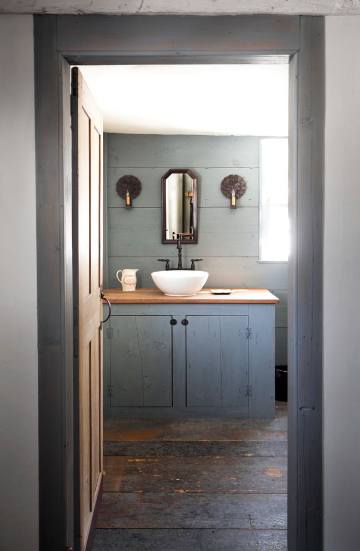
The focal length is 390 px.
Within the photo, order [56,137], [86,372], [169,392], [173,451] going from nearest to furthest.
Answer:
[56,137] < [86,372] < [173,451] < [169,392]

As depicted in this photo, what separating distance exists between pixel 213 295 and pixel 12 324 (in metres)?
1.93

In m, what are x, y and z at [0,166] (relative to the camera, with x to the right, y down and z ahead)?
(-0.68, -0.41, 1.47)

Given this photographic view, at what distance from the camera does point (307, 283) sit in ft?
4.94

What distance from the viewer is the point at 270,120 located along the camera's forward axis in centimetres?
324

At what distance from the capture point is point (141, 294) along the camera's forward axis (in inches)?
128

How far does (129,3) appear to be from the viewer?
140 centimetres

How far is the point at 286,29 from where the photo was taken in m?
1.47

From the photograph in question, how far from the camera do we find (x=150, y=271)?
12.1 feet

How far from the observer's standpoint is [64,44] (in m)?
1.46

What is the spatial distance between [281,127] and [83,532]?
3235 mm

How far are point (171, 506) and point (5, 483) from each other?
93 cm

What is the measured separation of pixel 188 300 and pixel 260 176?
1.45 meters

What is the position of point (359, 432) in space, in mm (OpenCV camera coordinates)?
(693, 607, 1508)

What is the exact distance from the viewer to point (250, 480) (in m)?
2.29

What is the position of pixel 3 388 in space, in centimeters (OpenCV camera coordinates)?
(-68, 43, 150)

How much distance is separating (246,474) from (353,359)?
1234mm

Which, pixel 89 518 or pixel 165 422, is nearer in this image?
pixel 89 518

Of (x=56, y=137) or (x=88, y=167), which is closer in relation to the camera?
(x=56, y=137)

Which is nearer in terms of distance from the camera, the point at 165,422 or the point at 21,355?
the point at 21,355

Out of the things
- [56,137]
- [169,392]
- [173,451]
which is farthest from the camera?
[169,392]

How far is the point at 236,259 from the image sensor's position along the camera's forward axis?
3.69 meters

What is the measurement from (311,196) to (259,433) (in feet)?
6.57
